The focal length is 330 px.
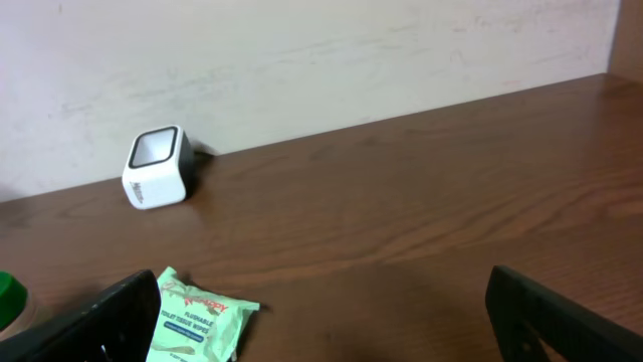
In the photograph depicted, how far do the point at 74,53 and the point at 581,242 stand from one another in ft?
2.362

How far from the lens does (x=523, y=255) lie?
29.6cm

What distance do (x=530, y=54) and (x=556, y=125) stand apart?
172 millimetres

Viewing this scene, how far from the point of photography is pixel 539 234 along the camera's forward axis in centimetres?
31.3

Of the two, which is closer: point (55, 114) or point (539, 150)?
point (539, 150)

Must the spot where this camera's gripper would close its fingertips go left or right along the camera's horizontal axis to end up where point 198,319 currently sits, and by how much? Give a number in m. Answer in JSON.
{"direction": "left", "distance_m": 0.097}

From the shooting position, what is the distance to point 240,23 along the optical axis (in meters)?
0.515

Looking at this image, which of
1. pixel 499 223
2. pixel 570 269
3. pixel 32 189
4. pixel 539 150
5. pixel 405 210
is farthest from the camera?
pixel 32 189

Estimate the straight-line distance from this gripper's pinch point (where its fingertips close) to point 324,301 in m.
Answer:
0.215

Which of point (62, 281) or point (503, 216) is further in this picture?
point (62, 281)

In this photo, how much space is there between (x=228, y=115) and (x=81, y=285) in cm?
33.8

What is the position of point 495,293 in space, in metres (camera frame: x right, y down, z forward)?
(0.050, 0.032, 0.091)

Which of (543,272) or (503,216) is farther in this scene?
(503,216)

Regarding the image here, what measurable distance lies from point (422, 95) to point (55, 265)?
624 millimetres

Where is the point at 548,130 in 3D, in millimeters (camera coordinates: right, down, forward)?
(334, -72, 470)

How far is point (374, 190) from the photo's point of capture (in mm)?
428

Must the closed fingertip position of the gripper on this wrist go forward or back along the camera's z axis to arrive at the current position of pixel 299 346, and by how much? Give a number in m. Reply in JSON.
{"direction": "forward", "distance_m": 0.169}

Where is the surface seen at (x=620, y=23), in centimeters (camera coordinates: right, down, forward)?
(51.5, -26.6, 55.3)

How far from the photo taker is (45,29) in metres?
0.500

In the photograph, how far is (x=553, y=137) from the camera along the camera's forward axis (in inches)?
17.82

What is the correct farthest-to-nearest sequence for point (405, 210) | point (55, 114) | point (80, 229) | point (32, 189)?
point (32, 189) → point (55, 114) → point (80, 229) → point (405, 210)

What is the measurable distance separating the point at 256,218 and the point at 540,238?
31.5 cm

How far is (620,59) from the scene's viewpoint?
56.8cm

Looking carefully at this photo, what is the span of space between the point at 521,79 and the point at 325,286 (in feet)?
1.791

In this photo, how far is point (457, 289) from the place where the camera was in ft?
0.919

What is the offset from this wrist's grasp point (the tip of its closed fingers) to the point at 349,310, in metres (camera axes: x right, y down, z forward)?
(0.027, 0.079, 0.188)

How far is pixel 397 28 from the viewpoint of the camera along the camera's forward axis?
0.537 meters
